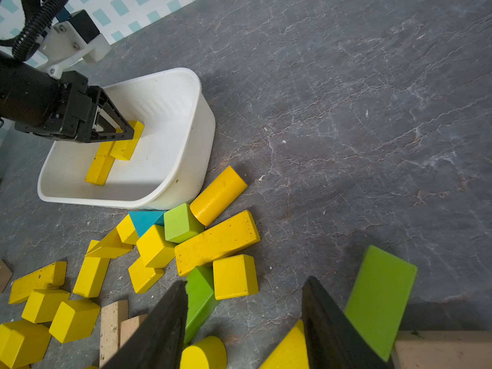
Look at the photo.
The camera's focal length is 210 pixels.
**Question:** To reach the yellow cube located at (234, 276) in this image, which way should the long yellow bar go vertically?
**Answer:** Down.

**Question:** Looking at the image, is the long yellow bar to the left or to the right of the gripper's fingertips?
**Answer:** Left.

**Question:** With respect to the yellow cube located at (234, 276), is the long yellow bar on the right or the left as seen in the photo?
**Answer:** Left.

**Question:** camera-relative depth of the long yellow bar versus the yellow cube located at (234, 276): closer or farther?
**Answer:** Farther.

